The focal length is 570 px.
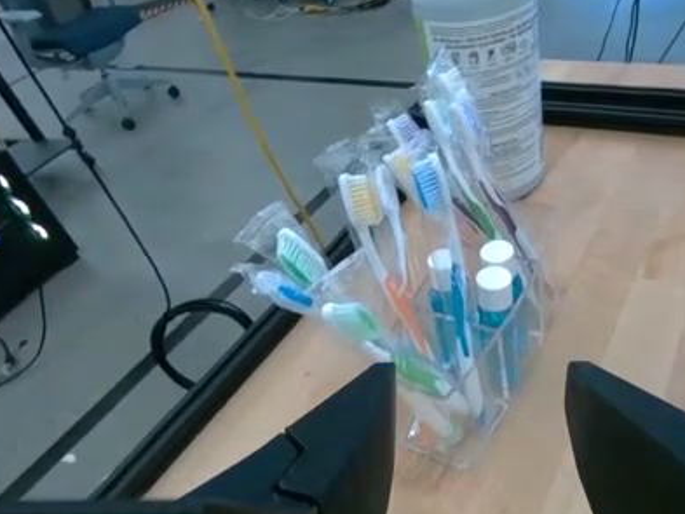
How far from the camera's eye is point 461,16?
0.446 metres

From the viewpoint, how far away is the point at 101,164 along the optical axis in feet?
10.051

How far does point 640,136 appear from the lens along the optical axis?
1.887 feet

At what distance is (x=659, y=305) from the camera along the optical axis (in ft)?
1.311

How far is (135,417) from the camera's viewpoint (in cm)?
163.4

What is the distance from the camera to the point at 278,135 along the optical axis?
2821mm

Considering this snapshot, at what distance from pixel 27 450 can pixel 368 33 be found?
2.937 m

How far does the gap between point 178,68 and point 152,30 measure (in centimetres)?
102.9

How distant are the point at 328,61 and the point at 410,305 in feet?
10.857

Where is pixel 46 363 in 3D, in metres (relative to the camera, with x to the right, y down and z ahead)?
(-0.931, 0.342, 1.931)

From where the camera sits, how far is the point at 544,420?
35.6cm

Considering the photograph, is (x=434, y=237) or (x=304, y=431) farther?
(x=434, y=237)

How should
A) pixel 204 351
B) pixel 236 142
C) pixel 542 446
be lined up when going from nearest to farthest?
pixel 542 446
pixel 204 351
pixel 236 142

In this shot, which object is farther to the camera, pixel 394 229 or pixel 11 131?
pixel 11 131

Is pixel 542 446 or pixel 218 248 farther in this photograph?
pixel 218 248

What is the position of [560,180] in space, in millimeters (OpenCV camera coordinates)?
(223, -79, 555)

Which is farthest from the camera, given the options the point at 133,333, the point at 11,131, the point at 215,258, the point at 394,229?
the point at 11,131

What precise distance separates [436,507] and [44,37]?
348.6 cm

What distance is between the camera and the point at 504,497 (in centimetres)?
32.5

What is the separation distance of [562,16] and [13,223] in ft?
9.313

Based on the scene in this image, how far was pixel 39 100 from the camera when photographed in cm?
367.1

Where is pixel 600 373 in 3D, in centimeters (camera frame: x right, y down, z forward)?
(4.5, 2.0, 9.3)

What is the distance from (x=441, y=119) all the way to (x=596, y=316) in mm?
195
